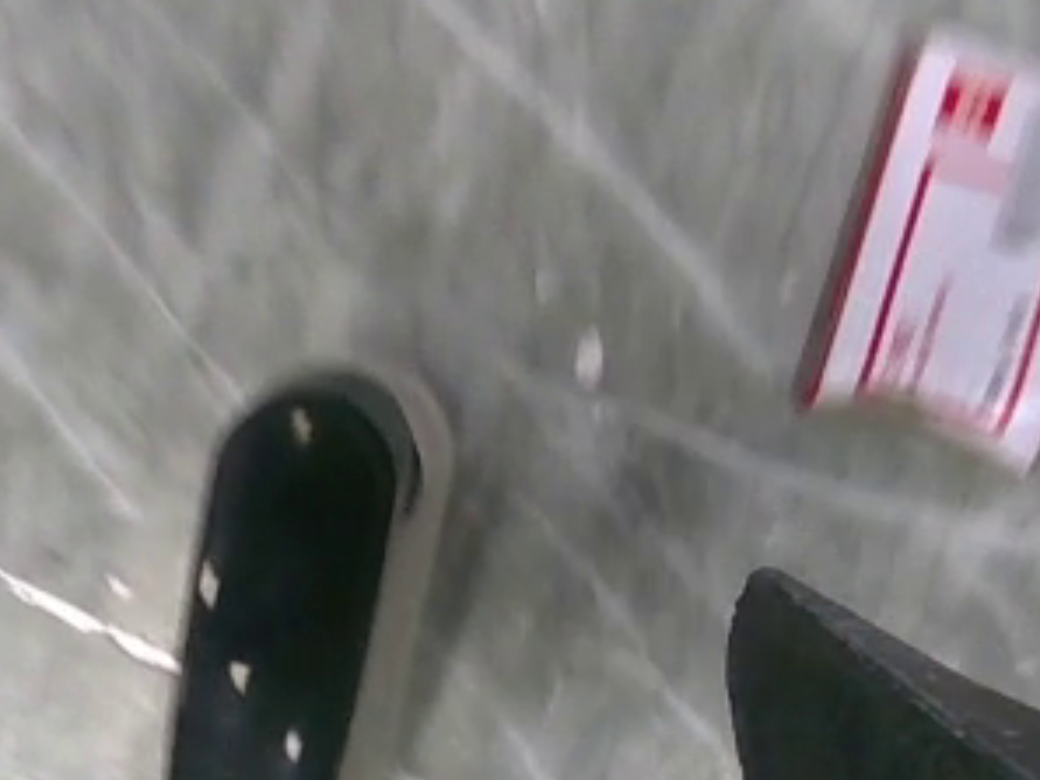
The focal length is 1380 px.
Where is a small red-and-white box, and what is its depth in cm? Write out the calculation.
Position in the image: (971, 246)
Opposite edges: (920, 413), (1031, 59)
Apparent size = √((1031 − 920)² + (413 − 59)²) = 371 px
Actual size ≈ 6.4 cm
Distance = focal length × actual size ÷ apparent size = 1380 × 6.4 ÷ 371 = 23.8 cm
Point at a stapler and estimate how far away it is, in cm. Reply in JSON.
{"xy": [320, 543], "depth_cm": 19.5}
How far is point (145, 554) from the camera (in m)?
0.256
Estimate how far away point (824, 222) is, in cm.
24.8
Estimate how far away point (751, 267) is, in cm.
24.9
